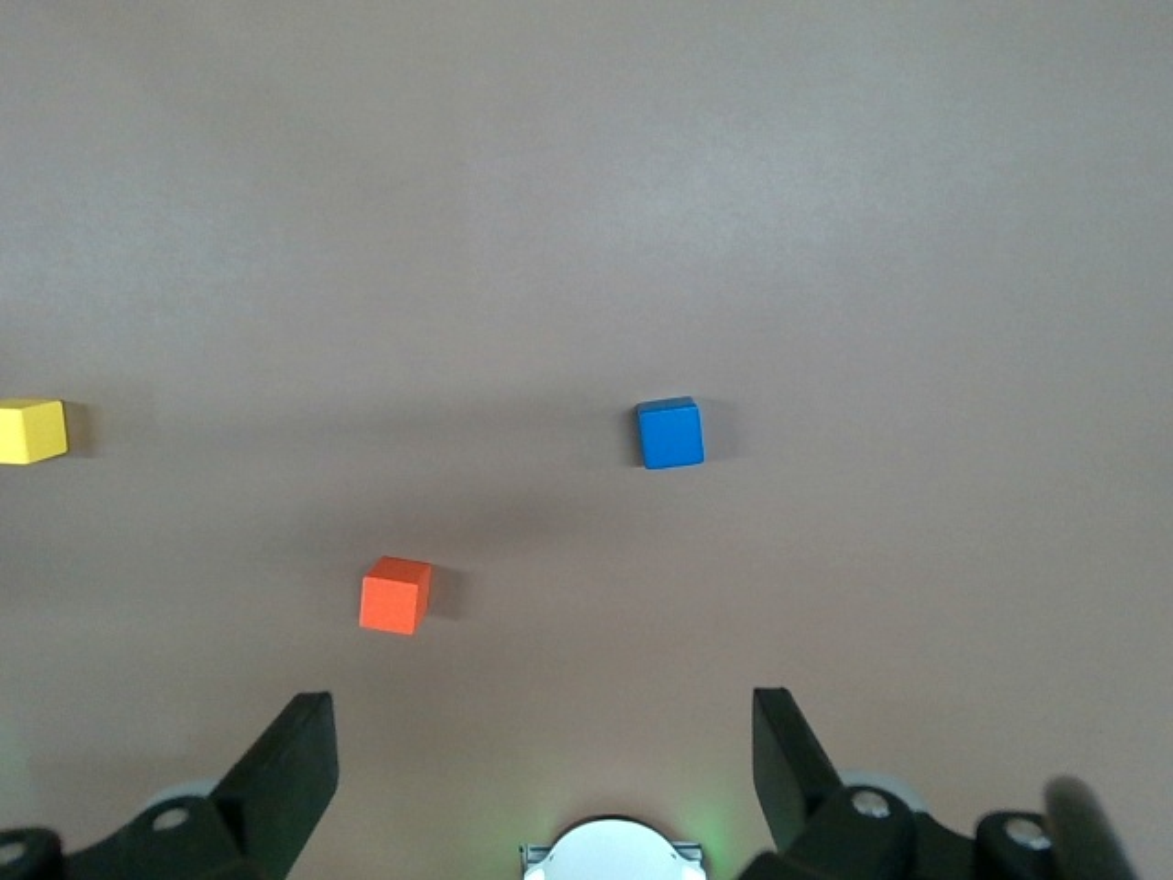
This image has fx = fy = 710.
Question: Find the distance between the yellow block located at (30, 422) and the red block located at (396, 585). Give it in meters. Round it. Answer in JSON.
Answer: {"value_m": 0.35}

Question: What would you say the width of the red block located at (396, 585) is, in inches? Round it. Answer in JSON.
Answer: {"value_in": 2}

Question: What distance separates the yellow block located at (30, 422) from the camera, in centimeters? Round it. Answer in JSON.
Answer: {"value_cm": 61}

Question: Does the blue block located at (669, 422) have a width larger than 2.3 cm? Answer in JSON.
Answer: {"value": true}

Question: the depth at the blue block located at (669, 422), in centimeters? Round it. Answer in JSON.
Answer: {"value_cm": 58}

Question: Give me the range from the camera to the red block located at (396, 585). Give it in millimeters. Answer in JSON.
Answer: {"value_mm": 625}

